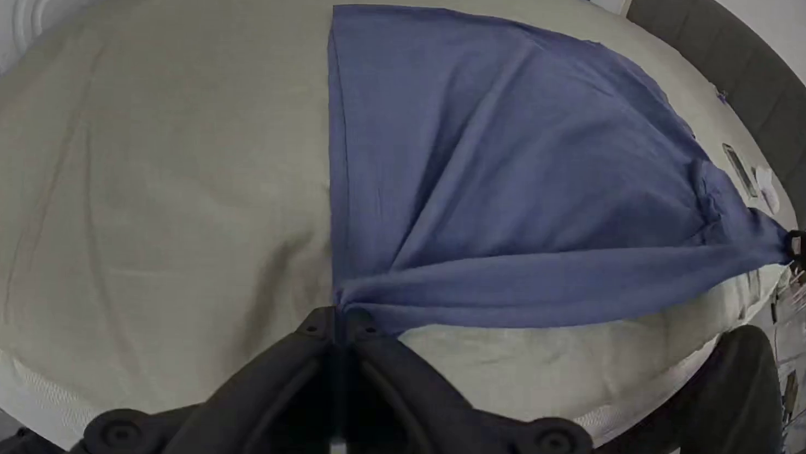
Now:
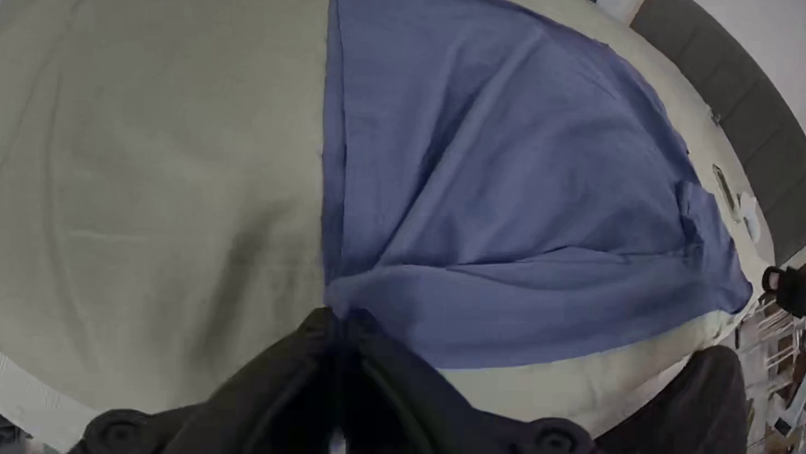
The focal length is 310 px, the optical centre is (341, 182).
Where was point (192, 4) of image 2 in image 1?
[202, 57]
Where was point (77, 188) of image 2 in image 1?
[116, 230]
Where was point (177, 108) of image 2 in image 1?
[199, 155]
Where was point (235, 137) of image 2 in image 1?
[253, 177]
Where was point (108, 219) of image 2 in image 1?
[146, 255]
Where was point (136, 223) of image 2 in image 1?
[171, 257]
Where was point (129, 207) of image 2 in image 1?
[164, 244]
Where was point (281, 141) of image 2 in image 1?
[293, 178]
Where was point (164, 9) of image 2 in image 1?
[177, 63]
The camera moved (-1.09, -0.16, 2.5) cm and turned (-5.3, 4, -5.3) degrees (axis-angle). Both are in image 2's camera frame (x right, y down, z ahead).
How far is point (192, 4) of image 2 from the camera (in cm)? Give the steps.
In image 1: (202, 57)
Lens distortion: too large to triangulate
Depth ≈ 27.6 cm
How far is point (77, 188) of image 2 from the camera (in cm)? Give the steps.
In image 1: (116, 230)
Lens distortion: too large to triangulate
Depth ≈ 14.9 cm
